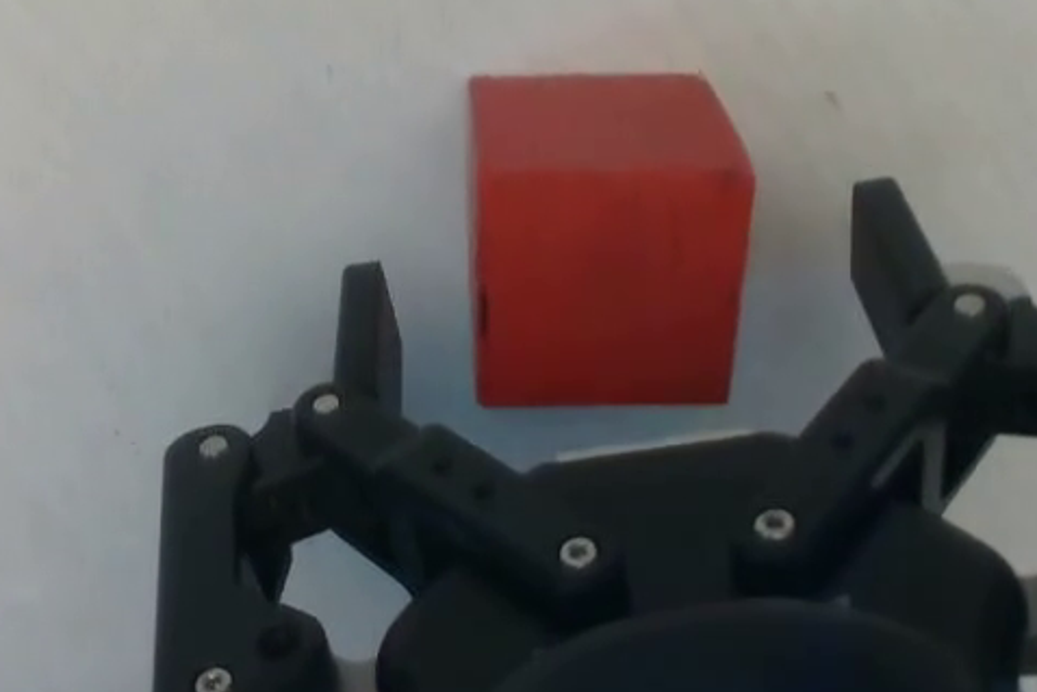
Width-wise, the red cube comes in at 2 inches.
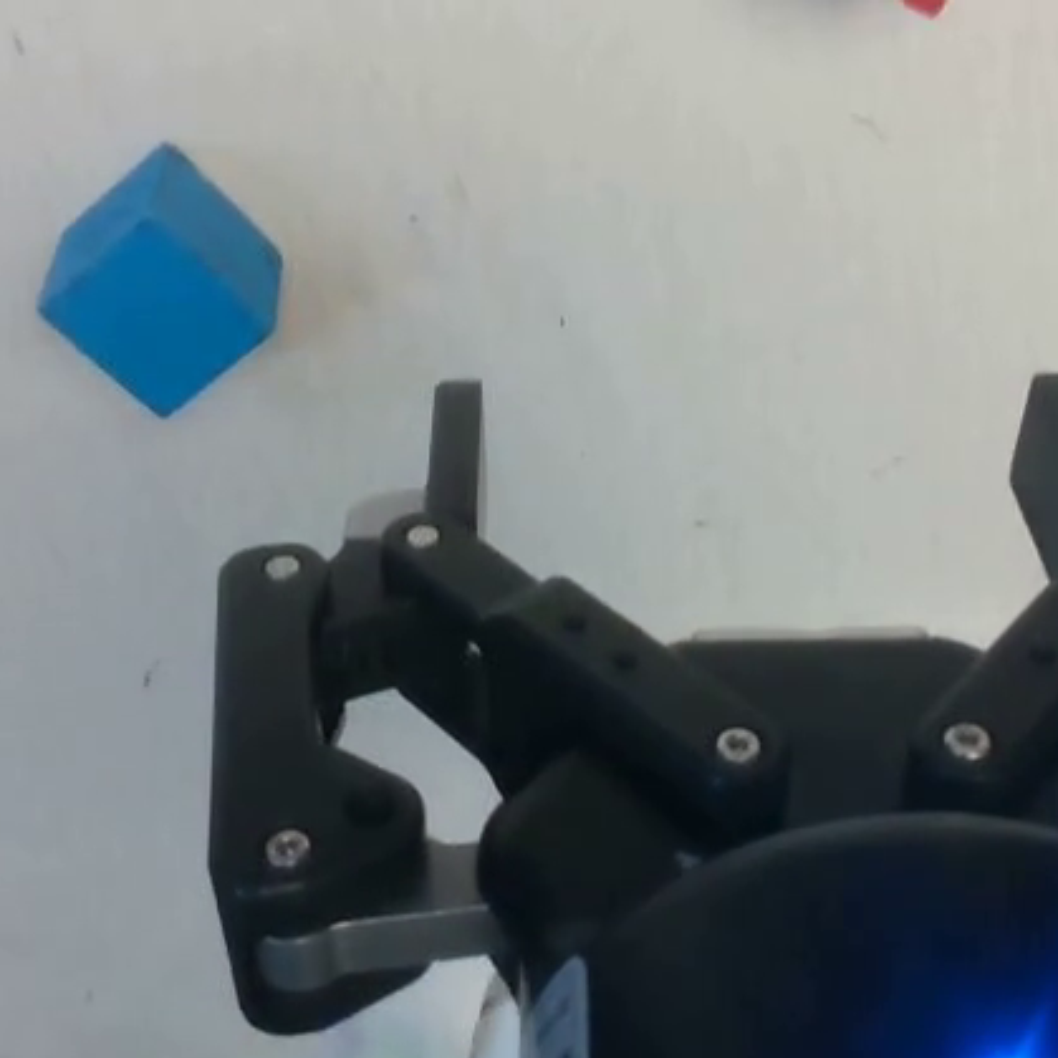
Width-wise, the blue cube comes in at 3 inches.
